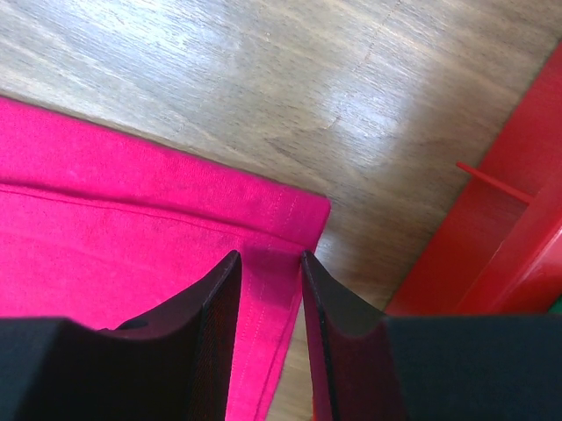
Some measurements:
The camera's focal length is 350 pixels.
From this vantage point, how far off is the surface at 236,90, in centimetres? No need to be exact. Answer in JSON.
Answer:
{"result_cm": 15}
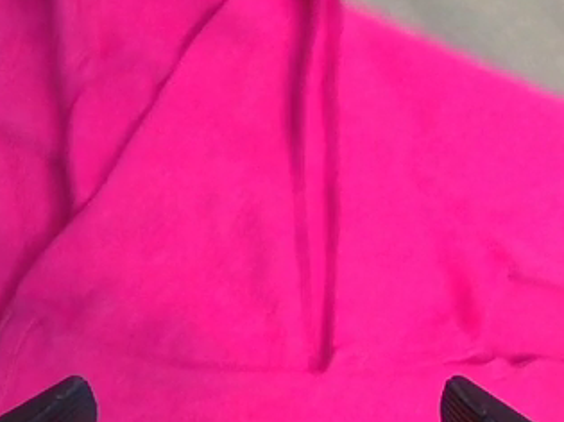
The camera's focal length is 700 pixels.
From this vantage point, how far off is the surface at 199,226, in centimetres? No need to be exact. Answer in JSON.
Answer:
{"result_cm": 26}
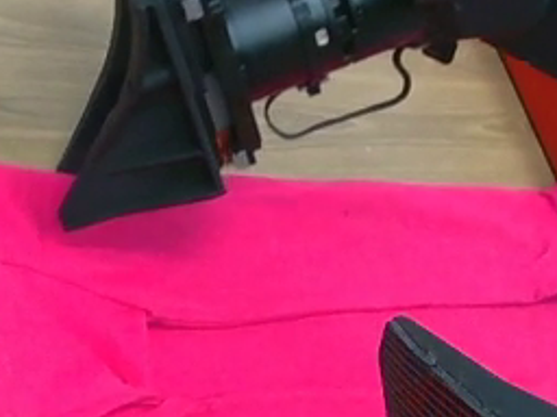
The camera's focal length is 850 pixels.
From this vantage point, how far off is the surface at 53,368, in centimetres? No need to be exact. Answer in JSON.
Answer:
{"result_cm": 38}
